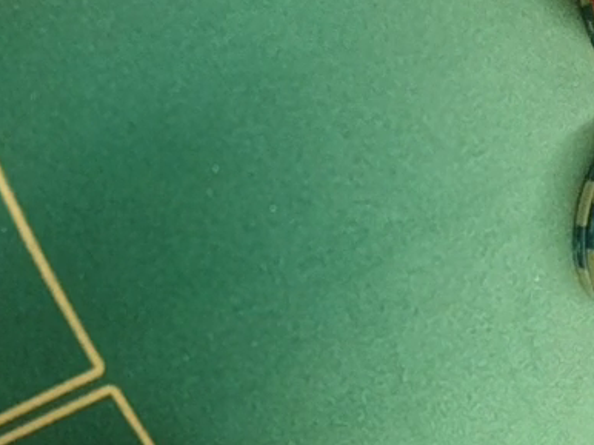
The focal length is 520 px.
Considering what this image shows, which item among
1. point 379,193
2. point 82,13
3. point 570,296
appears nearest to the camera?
point 82,13

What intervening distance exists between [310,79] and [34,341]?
0.06 m

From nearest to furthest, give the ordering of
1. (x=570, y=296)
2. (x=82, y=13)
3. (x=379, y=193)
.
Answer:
(x=82, y=13)
(x=379, y=193)
(x=570, y=296)

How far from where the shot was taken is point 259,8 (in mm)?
76

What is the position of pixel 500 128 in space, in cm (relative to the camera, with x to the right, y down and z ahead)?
(4.0, -1.9, 9.5)

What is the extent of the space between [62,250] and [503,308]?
85 mm

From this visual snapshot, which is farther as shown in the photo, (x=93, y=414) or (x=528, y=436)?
(x=528, y=436)

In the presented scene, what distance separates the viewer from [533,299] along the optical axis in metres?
0.10

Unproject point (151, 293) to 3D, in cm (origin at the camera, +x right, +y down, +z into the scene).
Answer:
(-2.2, 1.1, 7.6)

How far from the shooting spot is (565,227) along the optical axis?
10.5cm

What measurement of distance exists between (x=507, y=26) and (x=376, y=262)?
0.05m

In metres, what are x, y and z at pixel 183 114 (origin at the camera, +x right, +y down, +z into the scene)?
(-0.016, -0.016, 0.074)

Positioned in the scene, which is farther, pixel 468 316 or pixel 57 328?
pixel 468 316

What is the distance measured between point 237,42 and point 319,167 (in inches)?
0.92

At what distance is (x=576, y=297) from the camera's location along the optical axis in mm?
110

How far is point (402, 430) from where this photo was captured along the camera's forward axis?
0.319 feet

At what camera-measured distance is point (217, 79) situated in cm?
7.5

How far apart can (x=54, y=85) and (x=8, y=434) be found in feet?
0.18

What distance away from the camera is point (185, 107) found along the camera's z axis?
0.07 meters

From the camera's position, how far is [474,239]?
3.79 inches

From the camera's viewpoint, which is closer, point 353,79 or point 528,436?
point 353,79

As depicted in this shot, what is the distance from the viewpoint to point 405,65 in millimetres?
86

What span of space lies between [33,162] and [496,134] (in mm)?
81
